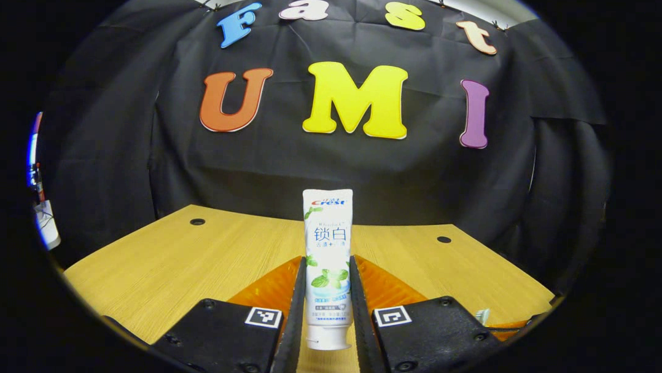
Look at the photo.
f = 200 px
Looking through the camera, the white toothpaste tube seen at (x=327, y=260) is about 122 millimeters away.
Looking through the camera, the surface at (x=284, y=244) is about 530 millimeters away.
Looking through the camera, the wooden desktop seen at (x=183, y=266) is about 327 millimeters away.
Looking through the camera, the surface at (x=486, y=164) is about 645 millimeters away.
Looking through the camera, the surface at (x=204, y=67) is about 560 millimeters away.
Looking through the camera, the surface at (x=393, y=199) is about 684 millimeters away.
